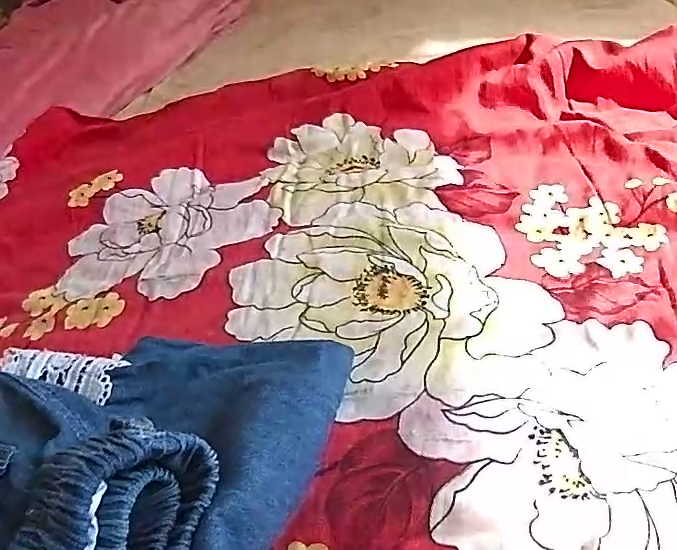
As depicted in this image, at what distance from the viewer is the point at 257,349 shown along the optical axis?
0.854 ft

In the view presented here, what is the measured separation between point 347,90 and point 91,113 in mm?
440

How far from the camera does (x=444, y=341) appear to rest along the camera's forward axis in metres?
0.28

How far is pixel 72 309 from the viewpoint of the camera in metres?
0.37

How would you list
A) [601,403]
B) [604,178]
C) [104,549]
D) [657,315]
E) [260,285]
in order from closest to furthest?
[104,549], [601,403], [657,315], [260,285], [604,178]

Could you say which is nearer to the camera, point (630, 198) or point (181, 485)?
point (181, 485)

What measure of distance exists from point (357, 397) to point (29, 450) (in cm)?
13.9

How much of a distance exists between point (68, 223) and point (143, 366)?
245mm

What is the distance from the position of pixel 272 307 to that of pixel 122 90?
26.19 inches

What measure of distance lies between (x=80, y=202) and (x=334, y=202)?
21.0cm

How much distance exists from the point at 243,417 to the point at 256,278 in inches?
5.07

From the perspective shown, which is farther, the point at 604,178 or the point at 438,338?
the point at 604,178

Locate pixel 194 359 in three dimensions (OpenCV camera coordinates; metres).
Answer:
(-0.063, 0.037, 0.262)

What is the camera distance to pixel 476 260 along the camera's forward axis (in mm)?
340

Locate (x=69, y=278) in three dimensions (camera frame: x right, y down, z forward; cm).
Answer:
(-18.7, -0.2, 40.4)

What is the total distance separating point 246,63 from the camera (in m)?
0.90

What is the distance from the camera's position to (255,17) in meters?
1.25

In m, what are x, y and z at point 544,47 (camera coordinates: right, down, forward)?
(0.185, -0.202, 0.490)

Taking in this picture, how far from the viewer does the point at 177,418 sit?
0.787ft

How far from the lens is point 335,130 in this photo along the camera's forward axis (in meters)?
0.49

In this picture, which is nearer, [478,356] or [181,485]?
[181,485]

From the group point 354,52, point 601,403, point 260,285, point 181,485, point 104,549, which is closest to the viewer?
point 104,549

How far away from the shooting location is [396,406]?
0.25 metres
